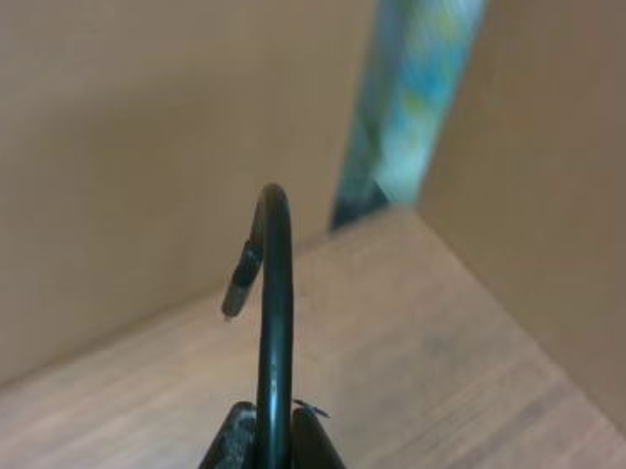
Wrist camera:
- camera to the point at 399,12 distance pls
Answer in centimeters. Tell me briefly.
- Somewhere near 30.4 centimeters.
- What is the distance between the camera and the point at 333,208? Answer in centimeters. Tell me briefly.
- The camera is 39.1 centimeters from the point at 333,208.
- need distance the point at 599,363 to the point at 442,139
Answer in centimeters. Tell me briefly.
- Best guess: 16.3 centimeters.
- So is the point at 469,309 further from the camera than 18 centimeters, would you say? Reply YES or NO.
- YES
